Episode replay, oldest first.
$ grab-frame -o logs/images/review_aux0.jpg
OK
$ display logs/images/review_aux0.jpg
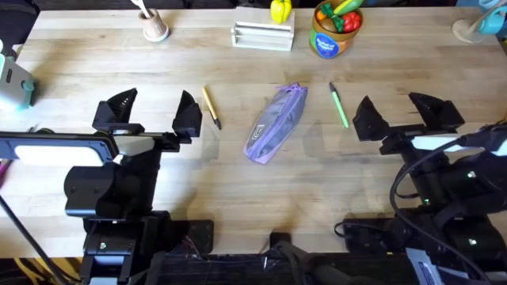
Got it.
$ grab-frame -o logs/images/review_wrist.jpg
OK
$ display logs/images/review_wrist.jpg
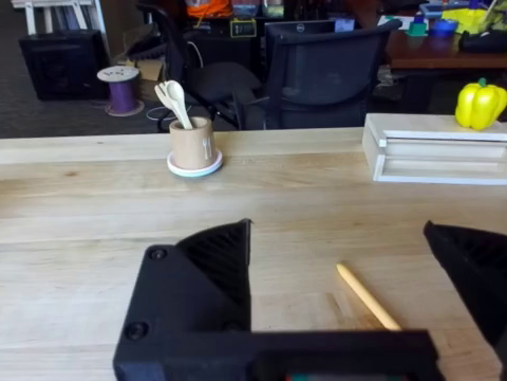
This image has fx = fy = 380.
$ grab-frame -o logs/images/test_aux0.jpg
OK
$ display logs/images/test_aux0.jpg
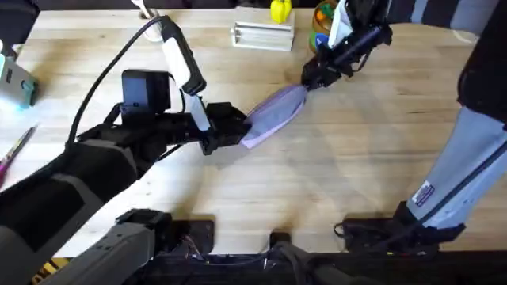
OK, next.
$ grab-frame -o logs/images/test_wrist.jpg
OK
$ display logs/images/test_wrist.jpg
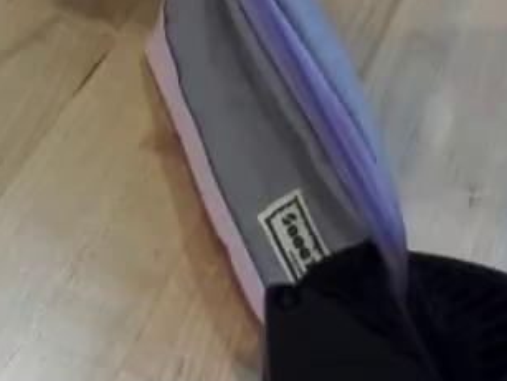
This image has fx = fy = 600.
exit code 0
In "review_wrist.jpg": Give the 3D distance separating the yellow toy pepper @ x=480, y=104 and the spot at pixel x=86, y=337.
Roughly 52.7 centimeters.
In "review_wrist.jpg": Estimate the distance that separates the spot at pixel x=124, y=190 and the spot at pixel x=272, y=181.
About 18.4 centimeters, straight-line.
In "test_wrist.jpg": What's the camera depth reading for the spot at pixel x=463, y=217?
About 30.4 centimeters from the camera.
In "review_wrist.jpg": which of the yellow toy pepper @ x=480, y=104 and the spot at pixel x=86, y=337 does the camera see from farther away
That would be the yellow toy pepper @ x=480, y=104.
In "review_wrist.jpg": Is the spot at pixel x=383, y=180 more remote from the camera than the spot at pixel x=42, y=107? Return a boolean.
false
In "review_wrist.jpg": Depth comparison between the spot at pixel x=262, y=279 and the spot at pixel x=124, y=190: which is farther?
The spot at pixel x=124, y=190 sits farther back.
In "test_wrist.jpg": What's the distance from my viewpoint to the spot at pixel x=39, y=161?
About 30.2 centimeters.
